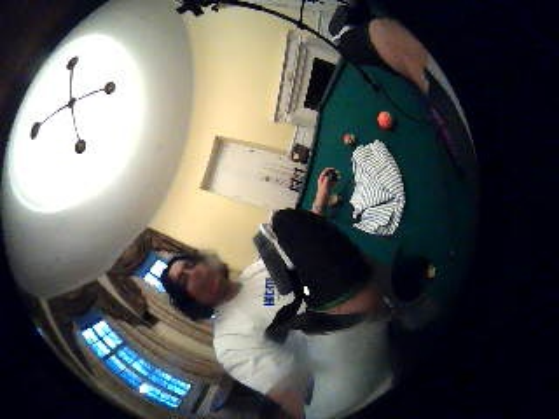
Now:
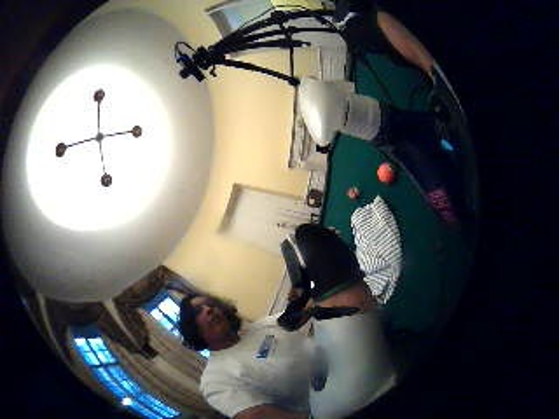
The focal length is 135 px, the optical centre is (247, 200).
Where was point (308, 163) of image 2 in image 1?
[295, 117]
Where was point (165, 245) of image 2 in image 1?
[147, 207]
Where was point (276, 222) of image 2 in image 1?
[262, 176]
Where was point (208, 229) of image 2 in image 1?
[190, 186]
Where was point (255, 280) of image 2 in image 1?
[241, 232]
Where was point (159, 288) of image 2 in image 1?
[149, 252]
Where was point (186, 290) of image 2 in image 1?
[174, 249]
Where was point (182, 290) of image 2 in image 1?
[171, 249]
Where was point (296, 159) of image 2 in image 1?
[282, 113]
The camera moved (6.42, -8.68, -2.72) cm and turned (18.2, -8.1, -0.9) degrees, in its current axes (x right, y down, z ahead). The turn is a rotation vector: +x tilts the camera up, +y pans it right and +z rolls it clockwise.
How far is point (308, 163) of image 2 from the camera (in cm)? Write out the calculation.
Match in image 1: (295, 117)
Lens distortion: too large to triangulate
Estimated depth ≈ 301.9 cm
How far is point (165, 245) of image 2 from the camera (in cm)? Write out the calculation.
Match in image 1: (147, 207)
Lens distortion: too large to triangulate
Estimated depth ≈ 308.0 cm
